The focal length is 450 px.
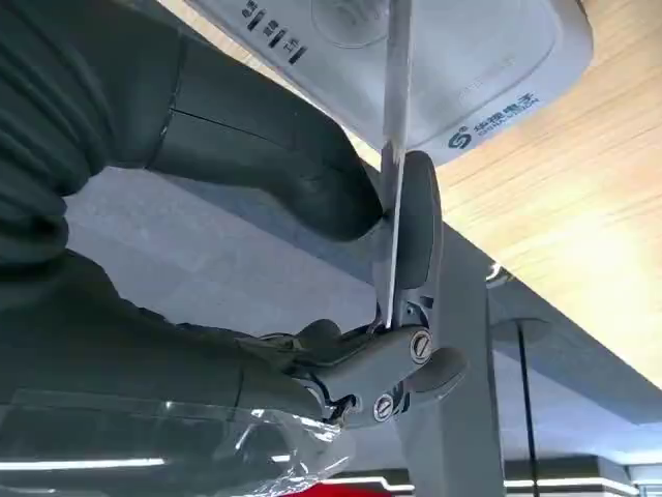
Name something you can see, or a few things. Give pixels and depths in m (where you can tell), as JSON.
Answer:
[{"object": "card", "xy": [394, 217]}, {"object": "white sensor", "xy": [475, 53], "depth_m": 0.137}]

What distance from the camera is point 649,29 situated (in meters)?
0.152

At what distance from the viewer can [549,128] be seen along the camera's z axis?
0.194m

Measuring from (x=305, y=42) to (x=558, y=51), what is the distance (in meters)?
0.079

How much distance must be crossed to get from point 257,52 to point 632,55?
0.140 metres

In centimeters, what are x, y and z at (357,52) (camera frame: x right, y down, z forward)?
(0.9, -6.3, 14.3)

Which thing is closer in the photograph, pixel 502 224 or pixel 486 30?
pixel 486 30

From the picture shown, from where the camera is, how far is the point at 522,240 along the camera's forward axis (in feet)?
0.861

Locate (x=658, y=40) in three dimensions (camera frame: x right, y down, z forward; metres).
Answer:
(0.122, -0.077, 0.154)

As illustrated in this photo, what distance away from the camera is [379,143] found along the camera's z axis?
173 mm

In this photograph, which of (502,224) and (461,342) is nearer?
(502,224)

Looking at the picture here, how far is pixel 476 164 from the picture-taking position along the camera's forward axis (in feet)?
0.710

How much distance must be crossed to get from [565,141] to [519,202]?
0.045 metres

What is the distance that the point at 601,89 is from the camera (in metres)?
0.174

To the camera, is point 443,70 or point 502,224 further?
point 502,224

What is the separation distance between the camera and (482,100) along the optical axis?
5.97 inches

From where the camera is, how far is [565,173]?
21.4 centimetres

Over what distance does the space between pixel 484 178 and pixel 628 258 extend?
0.404 ft
